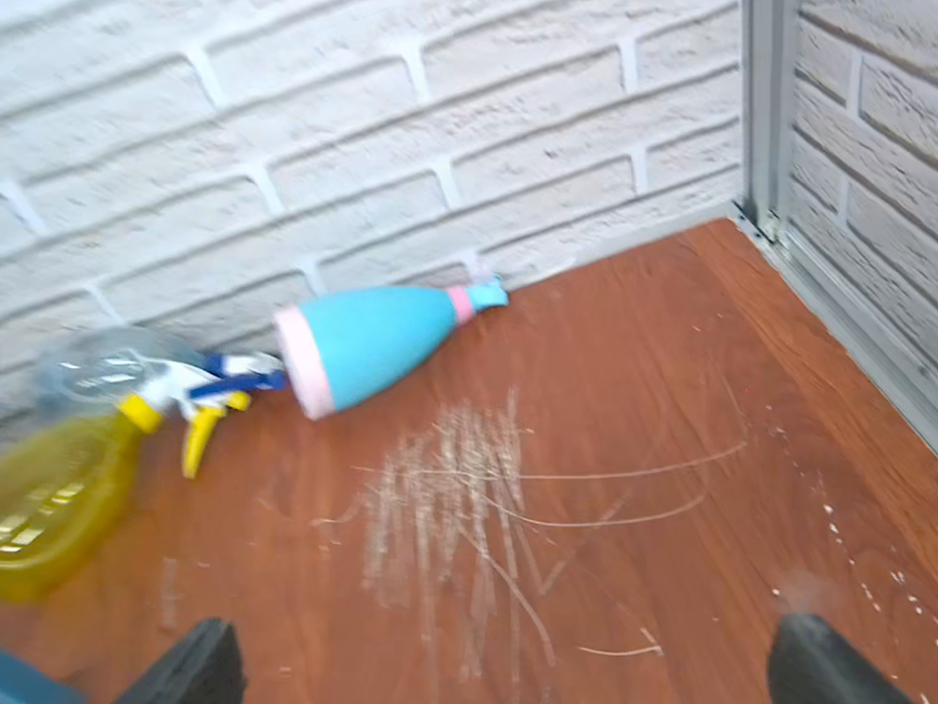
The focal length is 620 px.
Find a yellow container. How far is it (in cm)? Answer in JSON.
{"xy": [33, 514], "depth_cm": 43.4}
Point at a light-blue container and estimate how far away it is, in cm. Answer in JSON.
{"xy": [360, 338], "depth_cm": 47.1}
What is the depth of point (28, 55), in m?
0.427
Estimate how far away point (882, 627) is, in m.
0.318
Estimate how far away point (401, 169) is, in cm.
52.7
